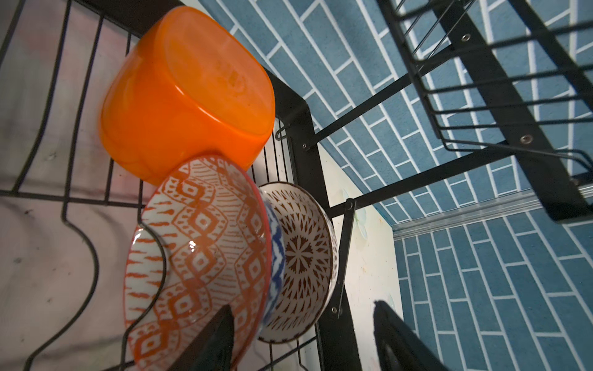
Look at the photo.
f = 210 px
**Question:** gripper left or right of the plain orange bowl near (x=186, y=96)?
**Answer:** right

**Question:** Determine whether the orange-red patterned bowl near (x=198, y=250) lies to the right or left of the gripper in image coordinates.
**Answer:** left

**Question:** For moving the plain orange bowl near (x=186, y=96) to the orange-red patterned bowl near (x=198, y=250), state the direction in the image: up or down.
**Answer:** down

